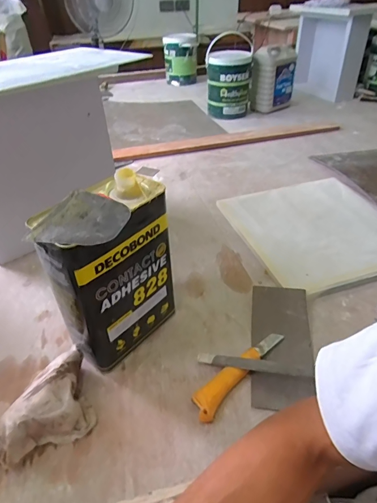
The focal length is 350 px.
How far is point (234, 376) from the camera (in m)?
0.50
